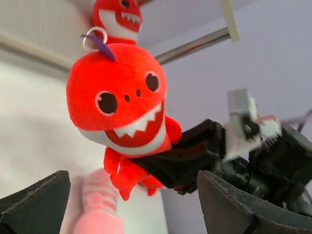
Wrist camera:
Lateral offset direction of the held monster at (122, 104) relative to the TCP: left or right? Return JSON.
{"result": "left"}

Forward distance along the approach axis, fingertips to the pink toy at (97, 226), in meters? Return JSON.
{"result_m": 0.071}

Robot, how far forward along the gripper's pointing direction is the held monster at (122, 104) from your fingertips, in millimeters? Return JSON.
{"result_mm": 104}

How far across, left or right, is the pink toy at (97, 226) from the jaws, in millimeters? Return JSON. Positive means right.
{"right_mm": -68}

